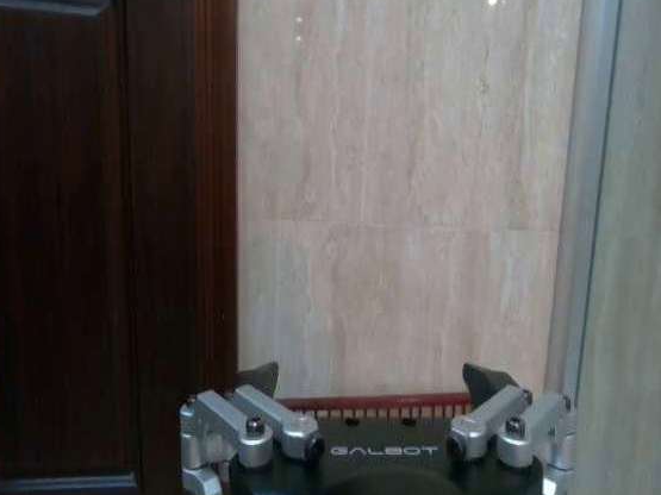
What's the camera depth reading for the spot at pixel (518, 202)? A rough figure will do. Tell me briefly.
About 58 centimetres.
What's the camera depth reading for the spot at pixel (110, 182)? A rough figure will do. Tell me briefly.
About 63 centimetres.
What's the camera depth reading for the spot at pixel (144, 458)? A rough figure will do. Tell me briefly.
About 69 centimetres.
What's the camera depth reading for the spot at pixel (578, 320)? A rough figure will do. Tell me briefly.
About 59 centimetres.
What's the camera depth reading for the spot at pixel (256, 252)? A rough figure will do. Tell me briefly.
About 56 centimetres.
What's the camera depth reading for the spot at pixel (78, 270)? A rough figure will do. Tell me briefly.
About 64 centimetres.
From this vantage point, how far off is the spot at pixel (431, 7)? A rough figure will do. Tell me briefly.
Roughly 54 centimetres from the viewpoint.
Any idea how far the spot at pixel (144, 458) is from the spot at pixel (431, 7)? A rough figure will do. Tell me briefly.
Straight line: 72 centimetres.
